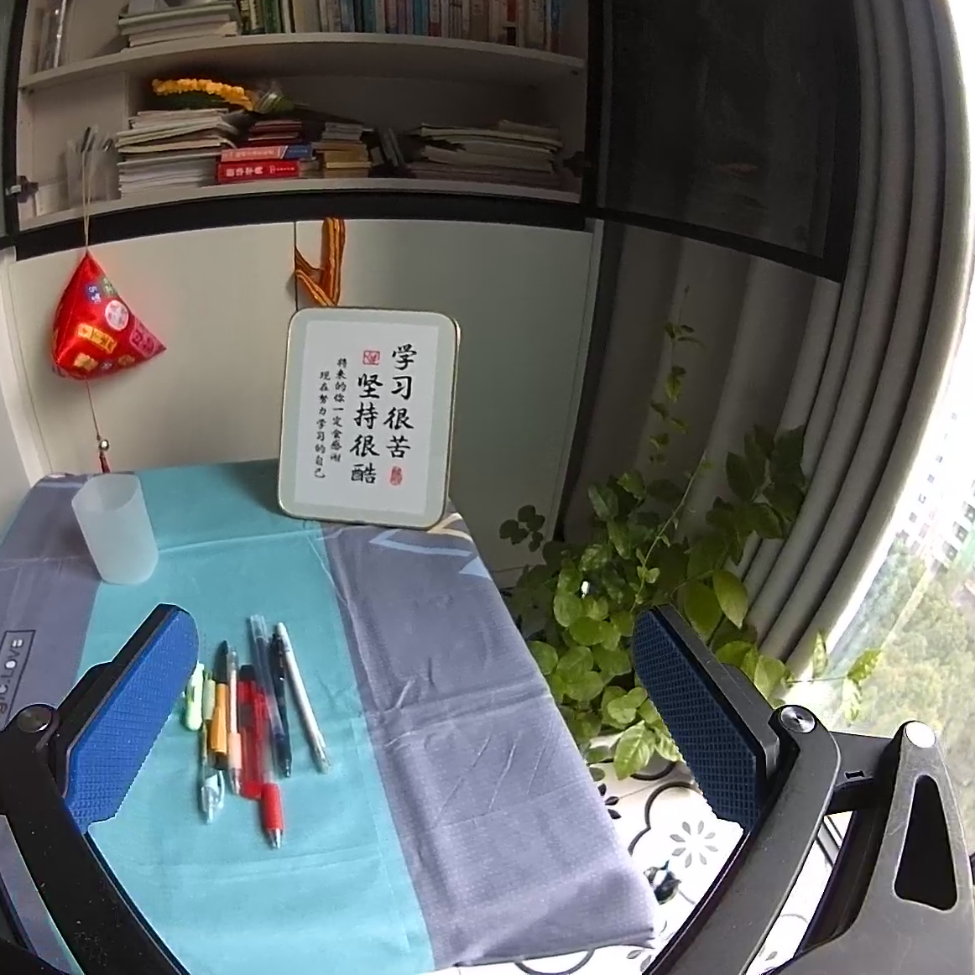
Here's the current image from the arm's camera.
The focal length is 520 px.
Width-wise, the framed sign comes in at 19.3 cm.
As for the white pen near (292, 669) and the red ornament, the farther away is the red ornament.
